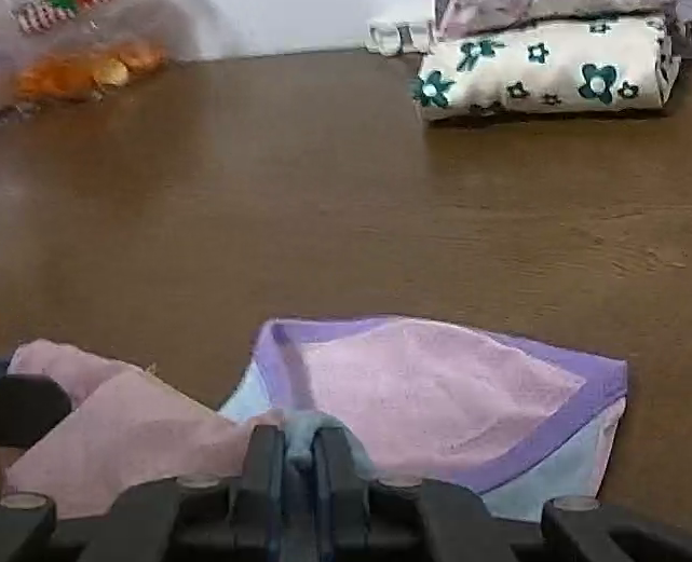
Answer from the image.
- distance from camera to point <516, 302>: 343 mm
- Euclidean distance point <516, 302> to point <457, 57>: 241 mm
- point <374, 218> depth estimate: 449 mm
